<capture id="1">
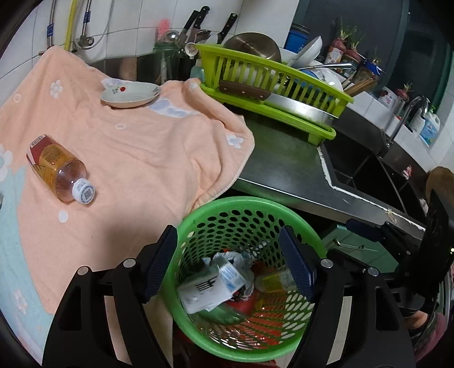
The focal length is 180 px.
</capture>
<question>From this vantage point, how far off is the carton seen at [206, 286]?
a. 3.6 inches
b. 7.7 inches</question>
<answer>b</answer>
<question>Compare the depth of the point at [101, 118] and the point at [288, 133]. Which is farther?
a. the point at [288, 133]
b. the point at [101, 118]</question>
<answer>a</answer>
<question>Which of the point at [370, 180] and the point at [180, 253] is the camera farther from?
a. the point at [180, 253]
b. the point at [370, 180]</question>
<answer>b</answer>
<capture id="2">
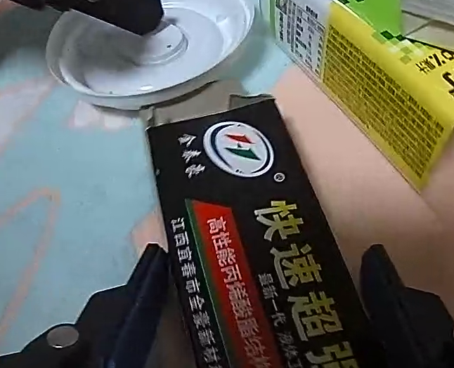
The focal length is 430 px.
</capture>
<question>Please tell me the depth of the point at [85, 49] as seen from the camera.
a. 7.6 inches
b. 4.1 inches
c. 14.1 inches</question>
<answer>a</answer>
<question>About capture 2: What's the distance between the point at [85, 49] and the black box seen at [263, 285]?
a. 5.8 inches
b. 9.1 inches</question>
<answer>a</answer>
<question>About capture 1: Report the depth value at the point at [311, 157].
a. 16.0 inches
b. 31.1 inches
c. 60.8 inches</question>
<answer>a</answer>
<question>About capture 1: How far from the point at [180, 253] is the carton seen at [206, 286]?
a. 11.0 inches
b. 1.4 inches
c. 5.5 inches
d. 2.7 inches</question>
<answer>d</answer>
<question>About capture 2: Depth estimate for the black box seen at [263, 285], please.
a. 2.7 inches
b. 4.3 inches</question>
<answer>b</answer>
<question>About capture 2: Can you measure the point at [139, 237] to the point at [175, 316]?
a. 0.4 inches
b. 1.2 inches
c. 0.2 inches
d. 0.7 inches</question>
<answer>b</answer>
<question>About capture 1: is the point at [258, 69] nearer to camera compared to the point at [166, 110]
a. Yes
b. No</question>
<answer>a</answer>
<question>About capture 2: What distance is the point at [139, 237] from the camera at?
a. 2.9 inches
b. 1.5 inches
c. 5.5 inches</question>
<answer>c</answer>
